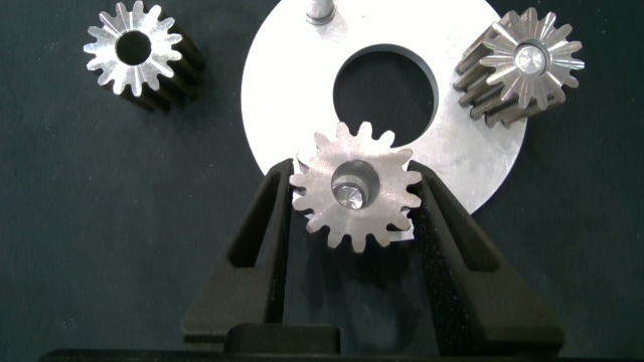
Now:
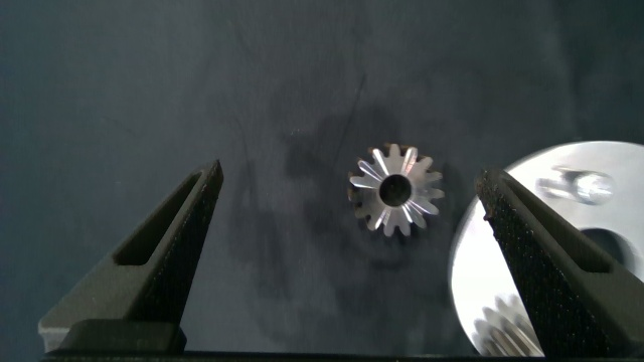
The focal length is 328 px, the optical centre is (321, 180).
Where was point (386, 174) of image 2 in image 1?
[117, 34]
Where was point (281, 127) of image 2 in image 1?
[37, 44]
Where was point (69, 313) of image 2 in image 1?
on the gripper
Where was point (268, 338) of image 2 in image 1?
[74, 283]
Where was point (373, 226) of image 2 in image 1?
[118, 89]
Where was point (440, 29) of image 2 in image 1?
out of view
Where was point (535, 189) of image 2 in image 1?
[302, 27]
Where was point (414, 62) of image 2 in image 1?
out of view
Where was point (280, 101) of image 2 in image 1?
[29, 19]
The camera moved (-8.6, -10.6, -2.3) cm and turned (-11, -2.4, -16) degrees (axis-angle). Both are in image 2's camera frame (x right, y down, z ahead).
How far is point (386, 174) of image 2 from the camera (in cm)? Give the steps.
Match in image 1: (117, 34)
Lens distortion: small
Without the rotation = (117, 34) rotated by (11, 2.4, 16) degrees = (172, -101)
Shift in y = -101 - 174 = -275 px
Pixels from centre = -101 - 180 = -281 px
Depth = (focal length * move down - pixels from centre * move ahead) / shift = (328 * (-10.6) - (-281) * (-2.3)) / (-275) = (-3476.8 - 646.3) / (-275) = -4123.1 / (-275) = 15.0 cm
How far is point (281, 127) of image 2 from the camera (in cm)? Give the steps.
Match in image 1: (37, 44)
Lens distortion: small
Without the rotation = (37, 44) rotated by (11, 2.4, 16) degrees = (87, -112)
Shift in y = -112 - 127 = -239 px
Pixels from centre = -112 - 180 = -292 px
Depth = (focal length * move down - pixels from centre * move ahead) / shift = (328 * (-10.6) - (-292) * (-2.3)) / (-239) = (-3476.8 - 671.6) / (-239) = -4148.4 / (-239) = 17.4 cm
